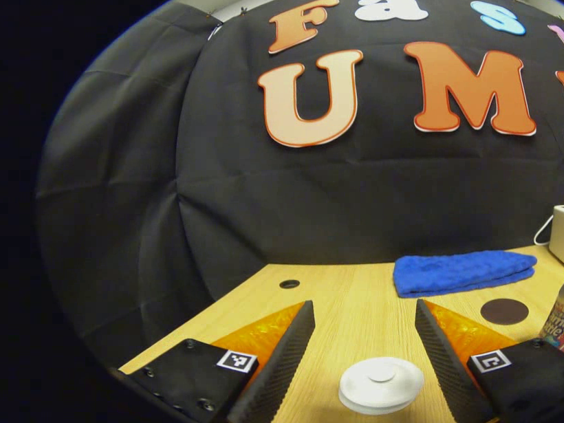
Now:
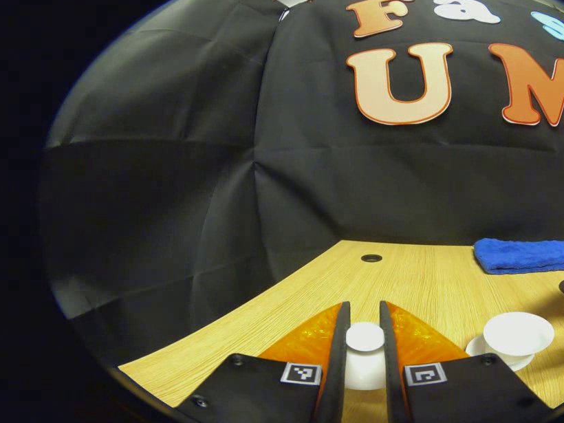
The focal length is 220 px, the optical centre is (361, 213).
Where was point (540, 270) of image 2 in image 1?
[463, 290]
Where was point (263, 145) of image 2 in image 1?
[183, 176]
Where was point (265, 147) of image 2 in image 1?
[185, 178]
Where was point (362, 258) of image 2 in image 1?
[280, 284]
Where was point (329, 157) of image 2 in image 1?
[242, 184]
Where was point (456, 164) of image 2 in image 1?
[366, 182]
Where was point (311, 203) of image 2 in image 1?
[232, 231]
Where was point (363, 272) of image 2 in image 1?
[276, 300]
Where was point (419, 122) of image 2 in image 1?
[325, 142]
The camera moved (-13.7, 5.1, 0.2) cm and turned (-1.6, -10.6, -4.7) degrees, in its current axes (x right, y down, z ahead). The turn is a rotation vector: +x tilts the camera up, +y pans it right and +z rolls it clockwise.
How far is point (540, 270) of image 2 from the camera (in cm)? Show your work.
Match in image 1: (463, 290)
Lens distortion: too large to triangulate
Depth by eye: about 38.1 cm
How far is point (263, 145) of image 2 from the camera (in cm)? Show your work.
Match in image 1: (183, 176)
Lens distortion: too large to triangulate
Depth by eye: about 63.2 cm
